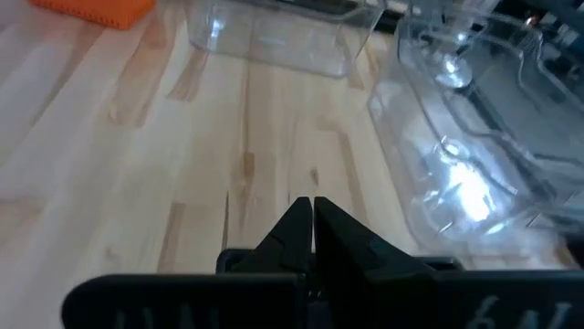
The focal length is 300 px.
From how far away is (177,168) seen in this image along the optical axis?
271mm

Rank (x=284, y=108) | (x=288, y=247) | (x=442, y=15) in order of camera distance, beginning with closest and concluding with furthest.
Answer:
(x=288, y=247), (x=284, y=108), (x=442, y=15)

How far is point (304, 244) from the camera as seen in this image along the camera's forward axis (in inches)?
2.73

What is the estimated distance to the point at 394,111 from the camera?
402 mm

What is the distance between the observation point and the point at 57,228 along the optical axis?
21.5 cm

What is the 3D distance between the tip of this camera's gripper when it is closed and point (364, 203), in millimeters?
194

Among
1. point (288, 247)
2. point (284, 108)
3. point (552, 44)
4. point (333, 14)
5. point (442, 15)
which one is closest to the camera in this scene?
point (288, 247)

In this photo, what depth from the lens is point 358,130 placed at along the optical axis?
1.189 feet

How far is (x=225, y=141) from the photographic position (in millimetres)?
305

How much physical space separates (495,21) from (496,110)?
0.392ft

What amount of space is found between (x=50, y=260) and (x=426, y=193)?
0.333 metres

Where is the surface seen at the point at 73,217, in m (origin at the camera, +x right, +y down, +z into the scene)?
(-0.164, 0.041, 0.221)

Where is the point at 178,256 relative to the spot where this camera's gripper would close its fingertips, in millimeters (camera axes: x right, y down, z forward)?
(-94, 51, 112)

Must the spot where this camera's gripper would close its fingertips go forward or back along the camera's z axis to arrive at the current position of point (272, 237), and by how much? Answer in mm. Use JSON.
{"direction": "back", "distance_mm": 36}

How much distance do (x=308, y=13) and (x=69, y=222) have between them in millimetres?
492

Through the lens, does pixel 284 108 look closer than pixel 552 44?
Yes

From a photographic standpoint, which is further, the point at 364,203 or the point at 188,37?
the point at 188,37

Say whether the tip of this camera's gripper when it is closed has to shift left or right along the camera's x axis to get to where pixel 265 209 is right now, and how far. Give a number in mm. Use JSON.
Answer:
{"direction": "left", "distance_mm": 32}

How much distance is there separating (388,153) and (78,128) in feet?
1.054

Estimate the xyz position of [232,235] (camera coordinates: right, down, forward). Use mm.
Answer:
(-47, 58, 241)

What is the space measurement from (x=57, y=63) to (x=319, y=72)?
0.316m

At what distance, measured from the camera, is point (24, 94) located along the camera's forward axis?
285 millimetres

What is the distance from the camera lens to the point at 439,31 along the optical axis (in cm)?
42.0

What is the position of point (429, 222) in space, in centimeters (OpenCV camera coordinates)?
(13.7, 5.8, 29.3)

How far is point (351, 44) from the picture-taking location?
0.506 m

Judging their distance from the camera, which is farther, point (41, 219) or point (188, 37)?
point (188, 37)

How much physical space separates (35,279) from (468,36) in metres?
0.538
